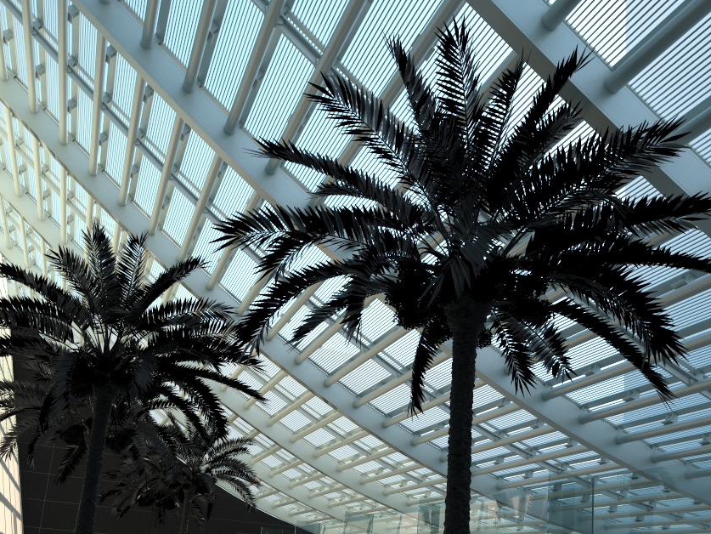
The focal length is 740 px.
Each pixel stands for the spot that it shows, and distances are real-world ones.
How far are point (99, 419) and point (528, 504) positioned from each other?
22.7 ft

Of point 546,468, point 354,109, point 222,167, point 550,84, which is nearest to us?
point 354,109

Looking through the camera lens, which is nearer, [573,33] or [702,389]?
[573,33]

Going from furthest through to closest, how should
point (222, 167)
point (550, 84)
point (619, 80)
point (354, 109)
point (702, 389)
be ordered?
point (222, 167) → point (702, 389) → point (619, 80) → point (550, 84) → point (354, 109)

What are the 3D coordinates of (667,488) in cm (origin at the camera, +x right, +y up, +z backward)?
(264, -183, -595)

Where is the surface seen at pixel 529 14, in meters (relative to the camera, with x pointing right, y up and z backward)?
(1.87, 2.63, -8.61)

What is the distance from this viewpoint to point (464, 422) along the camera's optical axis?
717 cm

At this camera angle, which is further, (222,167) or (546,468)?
(546,468)

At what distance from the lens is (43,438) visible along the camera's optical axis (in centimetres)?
3348

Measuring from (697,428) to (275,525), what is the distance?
26288mm

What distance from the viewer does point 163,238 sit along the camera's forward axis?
62.8 ft

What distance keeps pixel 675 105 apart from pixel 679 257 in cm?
2880

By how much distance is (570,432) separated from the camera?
560 inches

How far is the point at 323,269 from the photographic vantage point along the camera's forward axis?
8.09 m

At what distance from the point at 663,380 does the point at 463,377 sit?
2529 millimetres

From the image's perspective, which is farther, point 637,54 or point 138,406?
point 138,406

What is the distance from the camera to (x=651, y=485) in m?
6.12

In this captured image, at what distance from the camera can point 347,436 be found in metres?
22.2

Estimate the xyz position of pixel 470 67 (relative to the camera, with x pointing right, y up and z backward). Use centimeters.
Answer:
(107, 180, -737)

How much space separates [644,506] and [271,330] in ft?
43.7

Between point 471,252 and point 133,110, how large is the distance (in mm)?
11264

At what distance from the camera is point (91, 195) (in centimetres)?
1909

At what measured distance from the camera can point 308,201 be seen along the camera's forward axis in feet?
45.7
